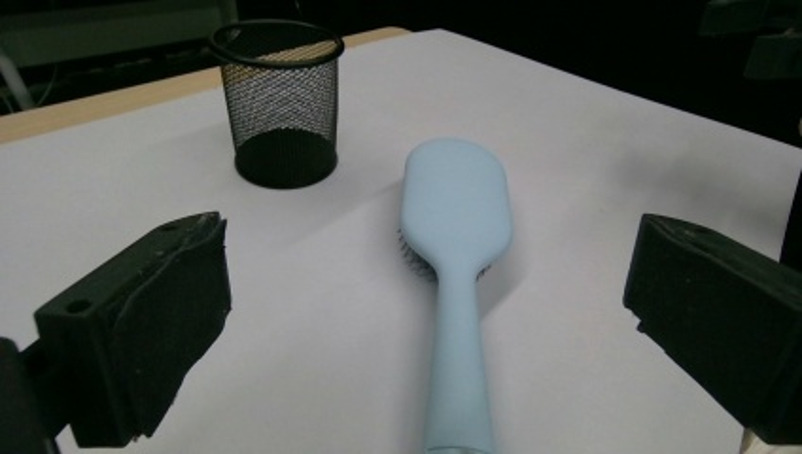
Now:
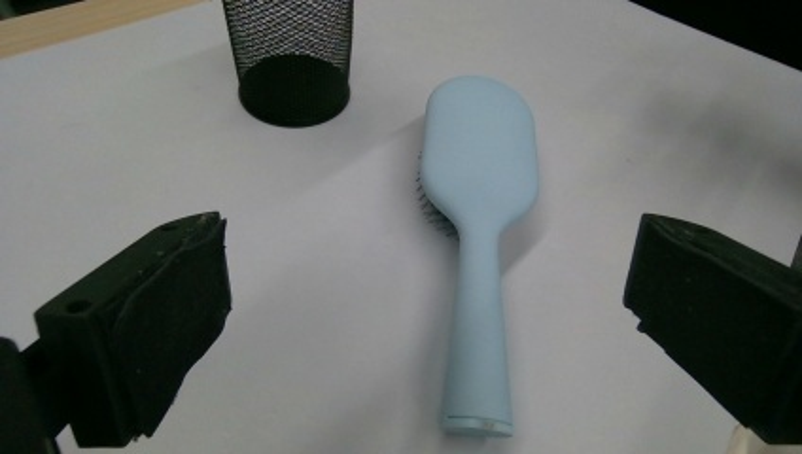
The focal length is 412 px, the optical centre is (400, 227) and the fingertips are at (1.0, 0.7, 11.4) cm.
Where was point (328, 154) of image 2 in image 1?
[315, 211]
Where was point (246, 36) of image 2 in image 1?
[242, 111]
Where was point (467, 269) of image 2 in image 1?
[445, 306]
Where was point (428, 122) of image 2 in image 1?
[406, 177]
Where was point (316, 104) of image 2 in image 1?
[305, 169]
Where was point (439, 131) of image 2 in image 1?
[417, 184]
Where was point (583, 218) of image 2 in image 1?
[561, 262]
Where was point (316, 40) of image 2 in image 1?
[305, 113]
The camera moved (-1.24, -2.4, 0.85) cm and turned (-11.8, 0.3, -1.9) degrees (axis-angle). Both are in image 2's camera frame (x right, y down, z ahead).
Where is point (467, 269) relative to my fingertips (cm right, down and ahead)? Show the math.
Same point in image 1: (445, 306)
Lens distortion: small
Corrected for the turn = (445, 306) rotated by (11.8, -0.3, 1.9) degrees = (441, 222)
Disparity in y = 222 - 269 = -47 px
Pixels from centre = 222 - 227 = -5 px
Depth = (focal length * move down - pixels from centre * move ahead) / disparity = (412 * (-2.4) - (-5) * 0.85) / (-47) = (-988.8 - (-4.25)) / (-47) = -984.55 / (-47) = 20.9 cm
Right of the camera = (x - centre x) * depth / focal length = (467 - 400) * 20.9 / 412 = 3.4 cm
Down from the camera = (y - centre y) * depth / focal length = (269 - 227) * 20.9 / 412 = 2.1 cm
From the fingertips = (right, down, depth) - fingertips = (3.4, 2.1, 20.9) - (1.0, 0.7, 11.4) = (2.4, 1.4, 9.5) cm
Would the fingertips close on that exact spot? no
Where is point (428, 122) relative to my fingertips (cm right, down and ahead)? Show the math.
Same point in image 1: (406, 177)
Lens distortion: small
Corrected for the turn = (406, 177) rotated by (11.8, -0.3, 1.9) degrees = (407, 88)
Disparity in y = 88 - 122 = -34 px
Pixels from centre = 88 - 227 = -139 px
Depth = (focal length * move down - pixels from centre * move ahead) / disparity = (412 * (-2.4) - (-139) * 0.85) / (-34) = (-988.8 - (-118.15)) / (-34) = -870.65 / (-34) = 25.6 cm
Right of the camera = (x - centre x) * depth / focal length = (428 - 400) * 25.6 / 412 = 1.7 cm
Down from the camera = (y - centre y) * depth / focal length = (122 - 227) * 25.6 / 412 = -6.5 cm
From the fingertips = (right, down, depth) - fingertips = (1.7, -6.5, 25.6) - (1.0, 0.7, 11.4) = (0.7, -7.2, 14.2) cm
Would the fingertips close on that exact spot? no
